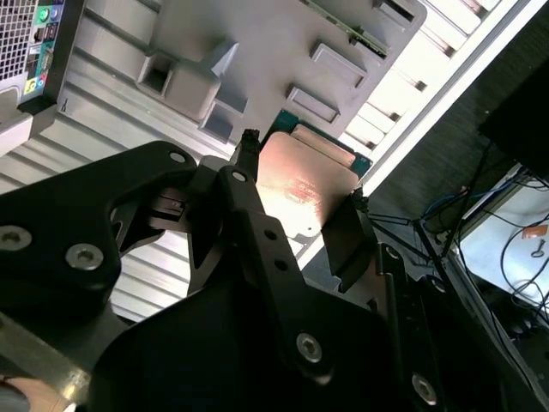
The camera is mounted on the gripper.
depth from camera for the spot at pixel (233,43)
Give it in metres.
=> Somewhere near 0.326 metres.
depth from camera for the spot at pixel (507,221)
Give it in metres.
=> Somewhere near 1.296 metres.
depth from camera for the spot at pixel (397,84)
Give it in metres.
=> Somewhere near 0.353 metres.
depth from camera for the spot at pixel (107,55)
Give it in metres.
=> Somewhere near 0.345 metres.
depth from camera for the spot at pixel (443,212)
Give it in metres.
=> Somewhere near 1.401 metres.
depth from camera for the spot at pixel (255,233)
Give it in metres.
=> Somewhere near 0.084 metres.
